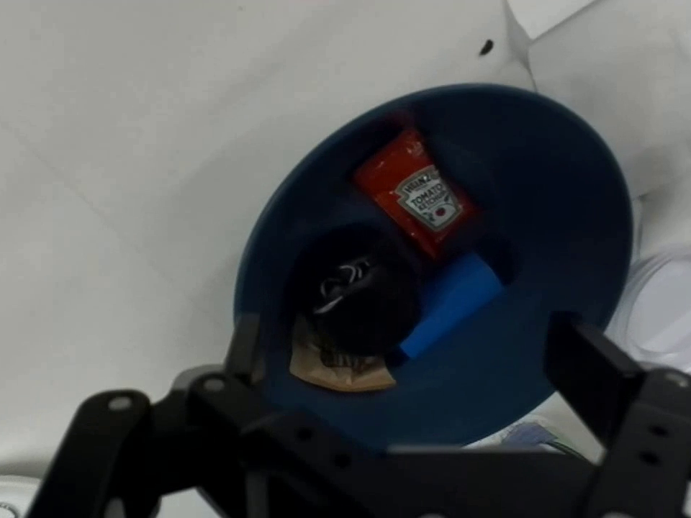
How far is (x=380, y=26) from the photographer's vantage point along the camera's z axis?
234 mm

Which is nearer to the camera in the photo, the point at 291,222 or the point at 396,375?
the point at 291,222

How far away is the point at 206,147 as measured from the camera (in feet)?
0.78

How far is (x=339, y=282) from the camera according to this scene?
0.22 meters

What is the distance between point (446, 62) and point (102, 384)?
241mm

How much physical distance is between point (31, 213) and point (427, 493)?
224 mm

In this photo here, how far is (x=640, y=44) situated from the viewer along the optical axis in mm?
265

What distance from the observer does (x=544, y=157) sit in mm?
236

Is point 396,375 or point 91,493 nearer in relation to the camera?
point 91,493

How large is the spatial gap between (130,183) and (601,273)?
0.723ft

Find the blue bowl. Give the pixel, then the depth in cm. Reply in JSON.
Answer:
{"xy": [551, 237], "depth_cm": 26.7}

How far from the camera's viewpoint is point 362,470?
0.271 ft

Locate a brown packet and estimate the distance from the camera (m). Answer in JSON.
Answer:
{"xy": [342, 375], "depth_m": 0.260}

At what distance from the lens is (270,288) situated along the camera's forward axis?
236 millimetres

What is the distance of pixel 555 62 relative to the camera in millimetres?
259

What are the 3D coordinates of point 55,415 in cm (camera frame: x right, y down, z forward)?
(-15.9, 8.6, 27.9)

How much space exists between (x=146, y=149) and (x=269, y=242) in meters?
0.07

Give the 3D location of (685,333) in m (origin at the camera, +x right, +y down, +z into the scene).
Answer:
(0.221, 0.049, 0.361)

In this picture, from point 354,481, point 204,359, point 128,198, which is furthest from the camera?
point 204,359

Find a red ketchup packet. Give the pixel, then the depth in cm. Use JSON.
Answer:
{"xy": [414, 194], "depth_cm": 25.7}
